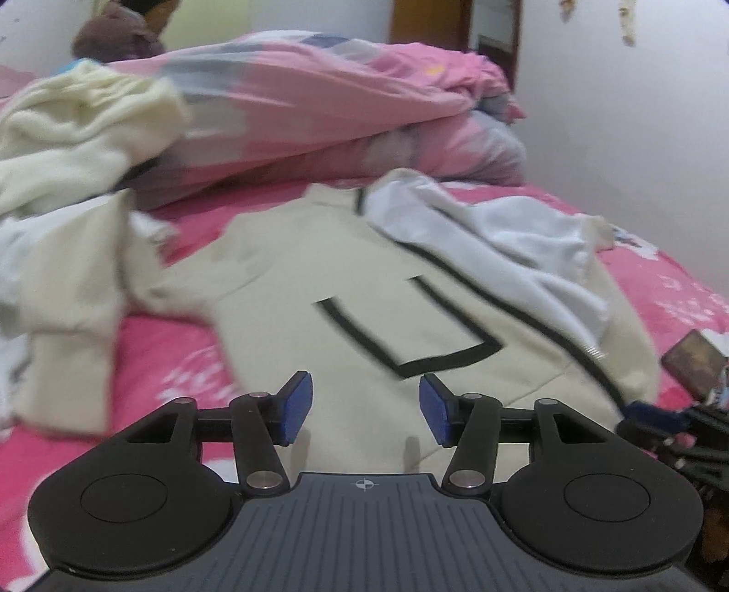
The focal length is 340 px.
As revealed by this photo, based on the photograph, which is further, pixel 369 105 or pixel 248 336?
pixel 369 105

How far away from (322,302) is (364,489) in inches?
9.98

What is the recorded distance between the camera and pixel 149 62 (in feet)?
1.189

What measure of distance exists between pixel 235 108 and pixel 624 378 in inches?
23.23

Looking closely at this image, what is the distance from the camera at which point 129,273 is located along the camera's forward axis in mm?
253

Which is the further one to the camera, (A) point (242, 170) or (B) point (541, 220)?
(A) point (242, 170)

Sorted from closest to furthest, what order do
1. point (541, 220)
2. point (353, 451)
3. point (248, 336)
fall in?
point (353, 451) → point (248, 336) → point (541, 220)

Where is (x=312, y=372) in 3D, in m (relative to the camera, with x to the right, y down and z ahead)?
(-0.035, 0.053, 0.229)

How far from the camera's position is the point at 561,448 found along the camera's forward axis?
2.49 inches

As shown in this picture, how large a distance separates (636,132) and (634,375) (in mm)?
1500

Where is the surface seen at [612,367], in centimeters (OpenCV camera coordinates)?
(22.2, 6.4, 24.4)

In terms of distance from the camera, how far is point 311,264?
0.365m

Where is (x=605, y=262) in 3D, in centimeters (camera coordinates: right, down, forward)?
(42.0, -6.0, 49.1)

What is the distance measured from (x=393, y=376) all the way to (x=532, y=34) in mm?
2269

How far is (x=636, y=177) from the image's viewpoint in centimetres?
111.2

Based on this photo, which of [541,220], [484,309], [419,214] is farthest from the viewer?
[419,214]

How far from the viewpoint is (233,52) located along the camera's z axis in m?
0.413

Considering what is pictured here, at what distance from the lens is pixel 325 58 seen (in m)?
0.456

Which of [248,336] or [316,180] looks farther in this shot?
[316,180]

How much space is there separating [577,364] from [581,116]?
68.53 inches

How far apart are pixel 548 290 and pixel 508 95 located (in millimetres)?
867

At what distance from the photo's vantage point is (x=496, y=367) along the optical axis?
0.247m

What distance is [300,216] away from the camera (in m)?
0.463
